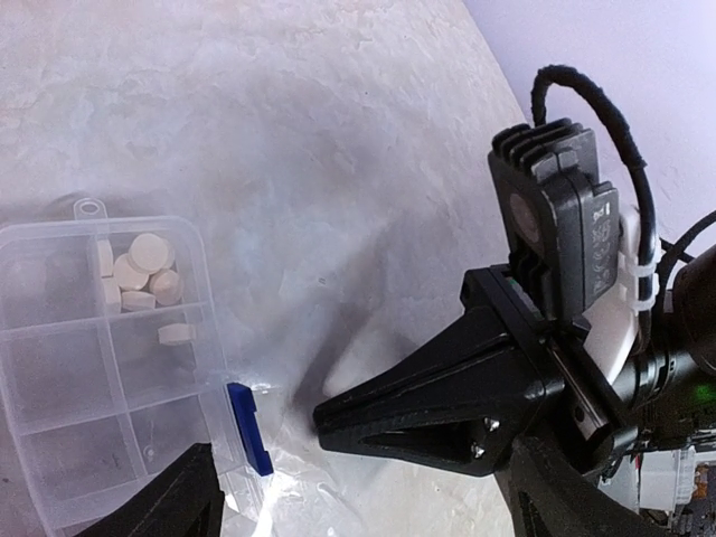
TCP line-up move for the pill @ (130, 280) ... Left 75 mm, up 34 mm
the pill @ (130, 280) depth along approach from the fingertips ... 38 mm
